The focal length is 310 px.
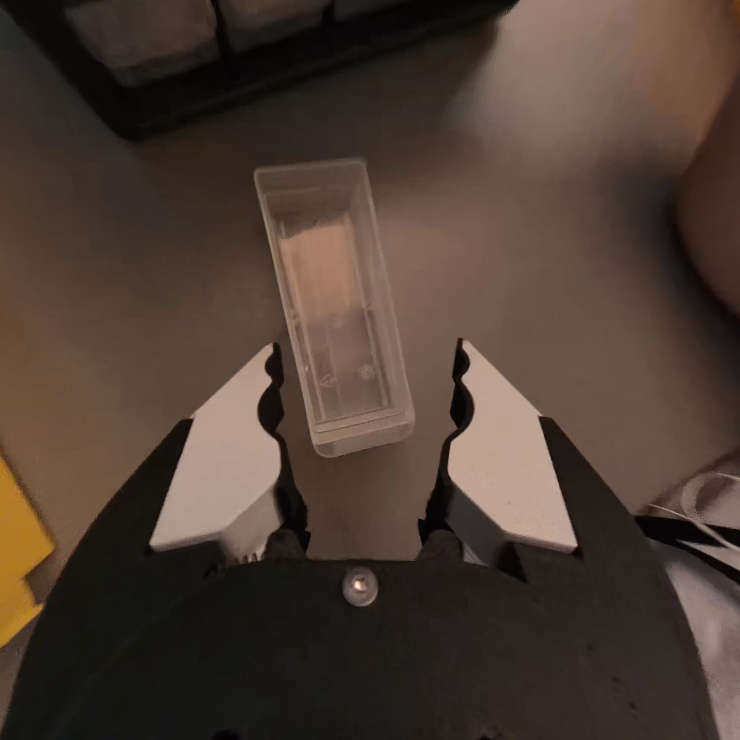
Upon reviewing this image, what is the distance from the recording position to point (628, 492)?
0.766 feet

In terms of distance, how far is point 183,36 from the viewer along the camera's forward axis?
137 millimetres

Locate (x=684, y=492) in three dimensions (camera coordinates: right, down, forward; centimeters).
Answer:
(24.4, 9.5, 24.1)

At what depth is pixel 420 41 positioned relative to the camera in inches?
7.91

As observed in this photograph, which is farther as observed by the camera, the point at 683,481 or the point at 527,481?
the point at 683,481

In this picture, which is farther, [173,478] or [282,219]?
[282,219]

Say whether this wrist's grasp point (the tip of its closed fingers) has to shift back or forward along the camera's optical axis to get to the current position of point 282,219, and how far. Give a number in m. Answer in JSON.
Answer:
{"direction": "forward", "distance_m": 0.038}

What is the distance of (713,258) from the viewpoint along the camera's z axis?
21.8 centimetres

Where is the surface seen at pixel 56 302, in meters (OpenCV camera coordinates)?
(-0.173, -0.037, 0.172)

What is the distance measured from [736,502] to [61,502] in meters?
0.466

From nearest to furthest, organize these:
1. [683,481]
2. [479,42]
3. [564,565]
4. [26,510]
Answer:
[564,565]
[26,510]
[479,42]
[683,481]

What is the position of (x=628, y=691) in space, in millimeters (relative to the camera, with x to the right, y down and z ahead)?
(35, 43, 42)

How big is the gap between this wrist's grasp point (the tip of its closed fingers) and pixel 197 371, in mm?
108

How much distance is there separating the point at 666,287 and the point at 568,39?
0.635 feet

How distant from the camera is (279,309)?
0.192m

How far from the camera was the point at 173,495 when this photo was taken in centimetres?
6.9

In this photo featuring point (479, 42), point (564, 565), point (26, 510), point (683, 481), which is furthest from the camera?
point (683, 481)

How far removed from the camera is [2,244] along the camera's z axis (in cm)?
16.7

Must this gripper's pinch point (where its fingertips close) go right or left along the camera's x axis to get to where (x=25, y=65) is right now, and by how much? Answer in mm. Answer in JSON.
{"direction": "left", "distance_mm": 184}

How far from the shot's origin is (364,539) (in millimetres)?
203

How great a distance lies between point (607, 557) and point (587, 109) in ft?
0.989

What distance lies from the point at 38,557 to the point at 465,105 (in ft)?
1.209

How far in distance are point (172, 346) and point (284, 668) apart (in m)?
0.183

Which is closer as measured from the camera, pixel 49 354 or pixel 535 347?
pixel 49 354

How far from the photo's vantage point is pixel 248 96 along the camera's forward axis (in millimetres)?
177

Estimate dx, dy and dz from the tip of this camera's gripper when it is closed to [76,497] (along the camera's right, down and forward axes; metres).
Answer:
(-0.166, 0.087, 0.024)

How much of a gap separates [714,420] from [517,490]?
29.6 cm
